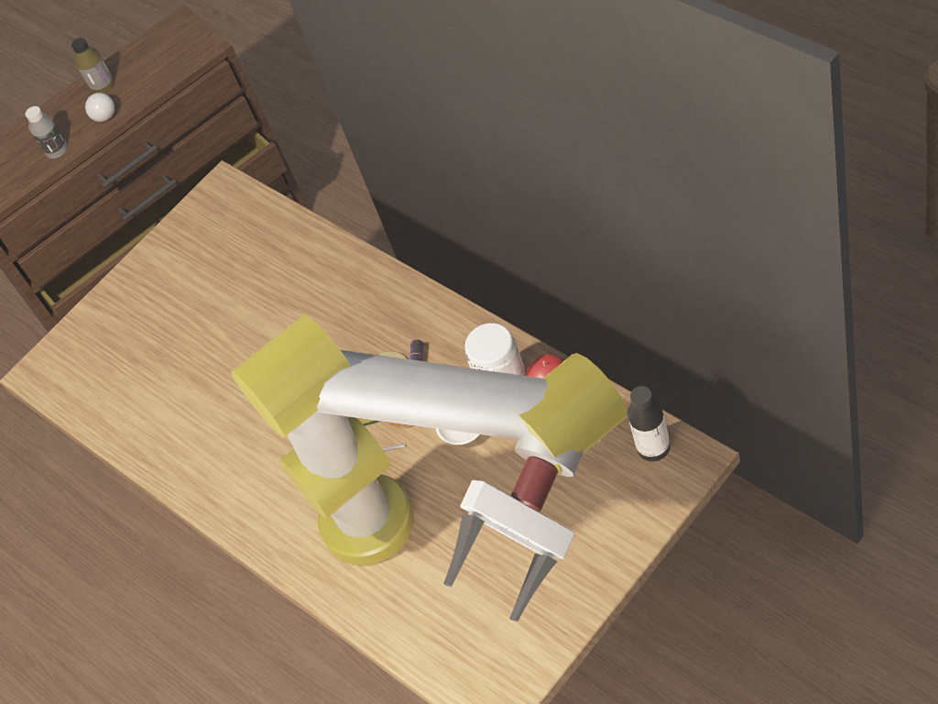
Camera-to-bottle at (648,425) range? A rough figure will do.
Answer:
Approximately 2.3 m.
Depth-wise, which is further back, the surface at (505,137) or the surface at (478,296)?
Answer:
The surface at (478,296).
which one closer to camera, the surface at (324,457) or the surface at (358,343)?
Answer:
The surface at (324,457).
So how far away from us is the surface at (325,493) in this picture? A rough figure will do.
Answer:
Approximately 2.3 m.
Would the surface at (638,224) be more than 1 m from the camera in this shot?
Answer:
Yes.
